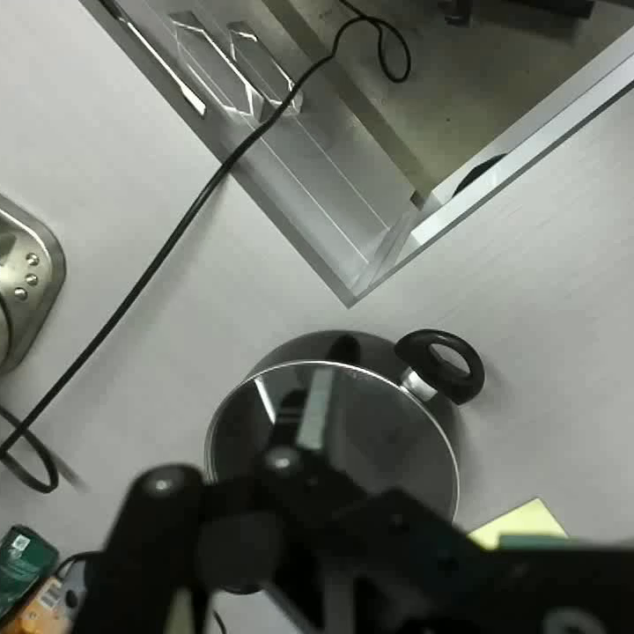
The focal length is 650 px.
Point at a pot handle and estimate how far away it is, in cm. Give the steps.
Position in the image: (460, 384)
Edges: (408, 334), (481, 389)
Apparent size = √((481 − 408)² + (389 − 334)²) = 91 px
Actual size ≈ 7.9 cm
Depth = focal length × actual size ÷ apparent size = 650 × 7.9 ÷ 91 = 56.4 cm
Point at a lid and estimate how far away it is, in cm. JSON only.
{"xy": [322, 412], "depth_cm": 13.3}
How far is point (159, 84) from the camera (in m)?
0.619
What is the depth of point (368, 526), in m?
0.091
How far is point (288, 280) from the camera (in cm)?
66.3
